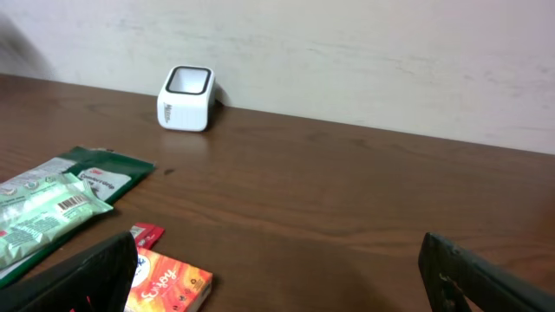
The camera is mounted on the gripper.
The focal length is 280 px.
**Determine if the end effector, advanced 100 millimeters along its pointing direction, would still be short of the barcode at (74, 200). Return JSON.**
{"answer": true}

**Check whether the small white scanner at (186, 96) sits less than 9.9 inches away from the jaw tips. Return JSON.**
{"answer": false}

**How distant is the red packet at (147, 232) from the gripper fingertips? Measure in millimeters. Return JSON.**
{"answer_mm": 247}

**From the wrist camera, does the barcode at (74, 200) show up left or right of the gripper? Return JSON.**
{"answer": "left"}

